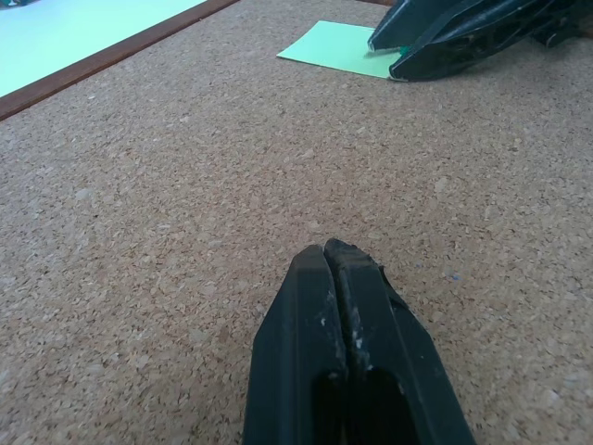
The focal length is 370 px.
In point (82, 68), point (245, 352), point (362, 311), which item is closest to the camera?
point (362, 311)

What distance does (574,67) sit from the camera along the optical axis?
167 millimetres

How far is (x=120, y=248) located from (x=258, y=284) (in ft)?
0.155

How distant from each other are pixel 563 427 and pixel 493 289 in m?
0.033

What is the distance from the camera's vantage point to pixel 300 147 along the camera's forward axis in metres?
0.141

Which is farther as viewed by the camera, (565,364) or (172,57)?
(172,57)

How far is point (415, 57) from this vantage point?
15.8 centimetres

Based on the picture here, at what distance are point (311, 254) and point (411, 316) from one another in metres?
0.030

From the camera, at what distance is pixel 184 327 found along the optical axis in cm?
9.6

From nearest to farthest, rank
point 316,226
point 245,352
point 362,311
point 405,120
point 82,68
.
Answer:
point 362,311 < point 245,352 < point 316,226 < point 405,120 < point 82,68

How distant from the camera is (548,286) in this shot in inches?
3.81

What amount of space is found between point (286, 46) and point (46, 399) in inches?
7.39

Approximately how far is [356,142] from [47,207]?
0.116 metres

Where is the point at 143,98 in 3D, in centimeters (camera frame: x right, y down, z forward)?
(-7.4, -6.1, 17.3)

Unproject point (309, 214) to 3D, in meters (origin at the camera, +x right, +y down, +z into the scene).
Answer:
(0.004, -0.003, 0.119)

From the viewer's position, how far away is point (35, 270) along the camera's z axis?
0.366ft

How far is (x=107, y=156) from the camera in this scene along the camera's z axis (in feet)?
0.480

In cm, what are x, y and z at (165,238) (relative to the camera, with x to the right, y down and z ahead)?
(-4.2, 0.4, 11.6)

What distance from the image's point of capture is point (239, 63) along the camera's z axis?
0.623 feet

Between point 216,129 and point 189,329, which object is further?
point 216,129

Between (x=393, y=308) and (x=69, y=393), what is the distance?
0.080 meters

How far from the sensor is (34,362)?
93 millimetres

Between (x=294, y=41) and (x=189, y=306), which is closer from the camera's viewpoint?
(x=189, y=306)
